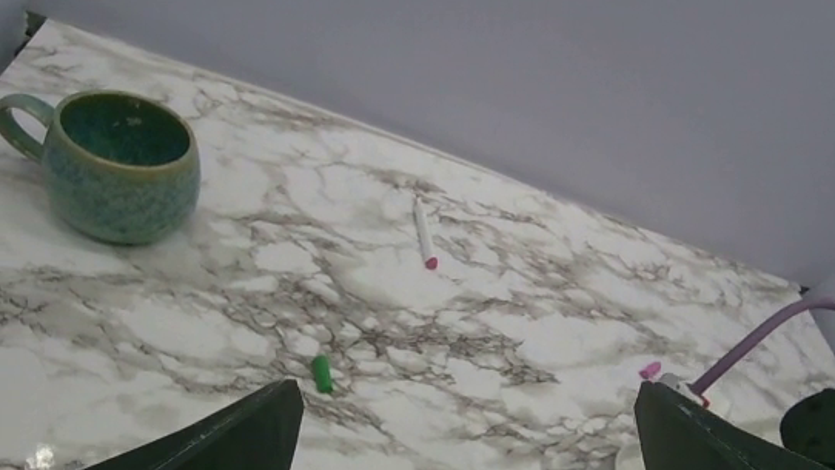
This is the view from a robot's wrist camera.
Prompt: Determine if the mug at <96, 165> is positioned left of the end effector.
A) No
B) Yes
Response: B

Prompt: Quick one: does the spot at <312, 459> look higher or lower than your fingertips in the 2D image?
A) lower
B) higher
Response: A

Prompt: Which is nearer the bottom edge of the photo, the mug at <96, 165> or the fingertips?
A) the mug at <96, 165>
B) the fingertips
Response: B

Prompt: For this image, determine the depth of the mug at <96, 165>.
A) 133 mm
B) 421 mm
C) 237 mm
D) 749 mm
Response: B

